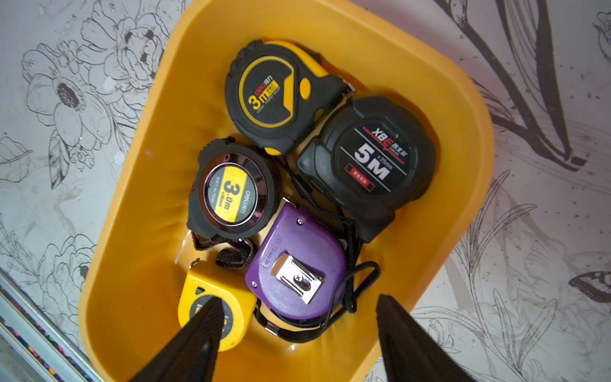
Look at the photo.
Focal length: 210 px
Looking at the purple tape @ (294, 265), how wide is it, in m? 0.056 meters
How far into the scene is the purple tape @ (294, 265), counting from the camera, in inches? 5.6 inches
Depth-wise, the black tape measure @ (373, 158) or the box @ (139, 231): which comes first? the black tape measure
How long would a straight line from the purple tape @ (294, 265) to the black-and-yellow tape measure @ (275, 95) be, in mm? 100 millimeters
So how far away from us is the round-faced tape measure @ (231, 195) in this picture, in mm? 137 millimeters
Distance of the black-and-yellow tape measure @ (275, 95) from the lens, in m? 0.128 meters
